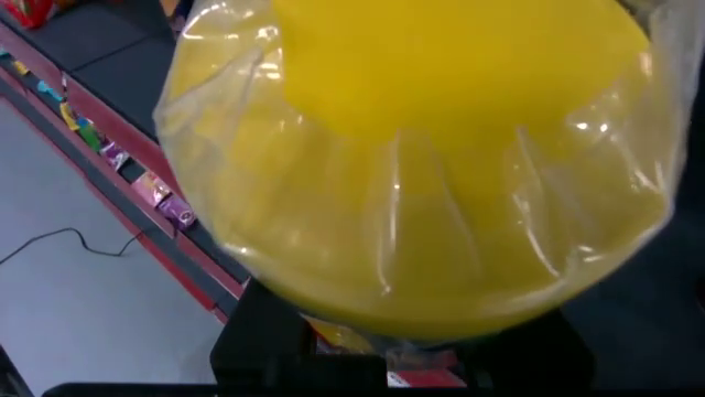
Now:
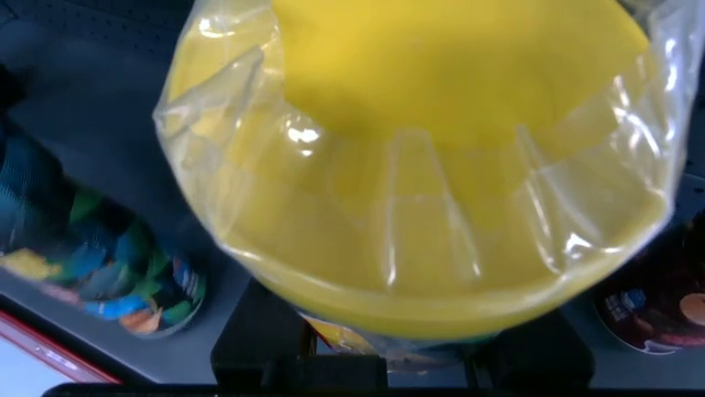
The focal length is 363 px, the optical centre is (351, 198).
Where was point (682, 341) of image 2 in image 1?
out of view
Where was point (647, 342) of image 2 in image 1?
out of view
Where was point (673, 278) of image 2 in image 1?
out of view
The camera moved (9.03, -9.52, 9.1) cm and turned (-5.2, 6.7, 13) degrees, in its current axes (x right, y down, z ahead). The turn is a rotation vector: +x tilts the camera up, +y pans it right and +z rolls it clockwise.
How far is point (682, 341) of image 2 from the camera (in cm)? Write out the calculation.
Same point in image 1: out of view, so can't triangulate
Depth ≈ 21.1 cm
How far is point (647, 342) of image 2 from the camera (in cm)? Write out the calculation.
Same point in image 1: out of view, so can't triangulate
Depth ≈ 23.1 cm
